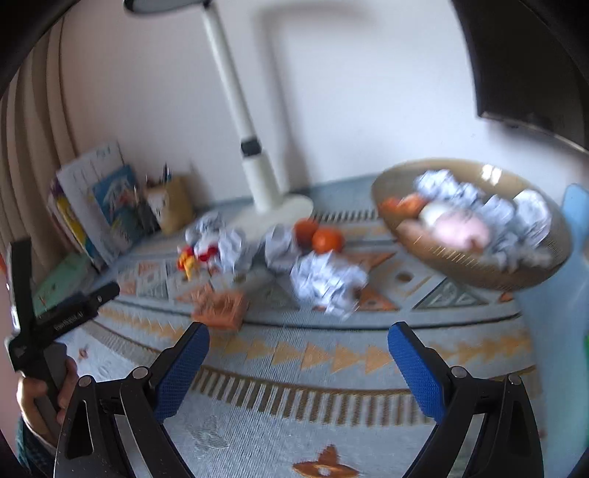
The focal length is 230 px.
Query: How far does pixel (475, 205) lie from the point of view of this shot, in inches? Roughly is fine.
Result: Looks like 9 inches.
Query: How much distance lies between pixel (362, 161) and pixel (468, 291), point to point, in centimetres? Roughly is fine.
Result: Estimated: 29 centimetres.
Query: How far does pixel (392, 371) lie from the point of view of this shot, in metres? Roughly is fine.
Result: I'd say 0.15 metres.
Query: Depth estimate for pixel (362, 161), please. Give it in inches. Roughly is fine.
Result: Approximately 15 inches.
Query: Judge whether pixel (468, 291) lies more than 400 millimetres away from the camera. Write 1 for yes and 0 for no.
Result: 0
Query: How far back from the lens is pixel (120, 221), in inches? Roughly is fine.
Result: Depth: 18 inches.
